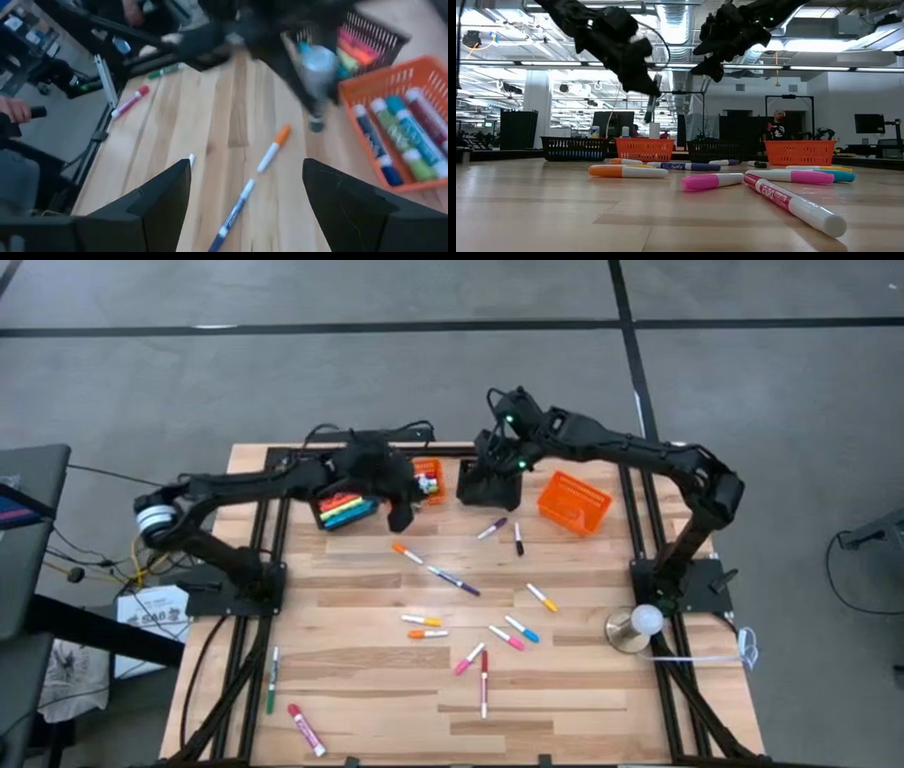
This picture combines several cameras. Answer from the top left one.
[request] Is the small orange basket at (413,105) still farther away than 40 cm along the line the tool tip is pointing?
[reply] Nope
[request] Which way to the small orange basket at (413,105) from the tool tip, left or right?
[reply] My answer: right.
